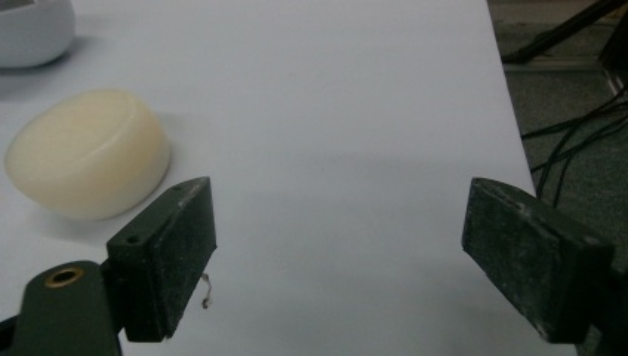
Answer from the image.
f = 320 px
Question: Camera distance of the cream puck located at <88, 152> in inches?
Answer: About 5.3 inches

Question: If I'm looking through this camera, how far away is the spot at <274, 156> in inches?
Answer: About 6.5 inches

Question: Could you estimate how far the spot at <184, 68> is from the camera in inches?
Answer: About 9.1 inches

Question: whether the spot at <65, 206> is farther from the viewer than the spot at <581, 181>
True or false?
Answer: False

Question: How far off is the spot at <292, 301> from whoever took this picture in inches?
Answer: About 4.7 inches

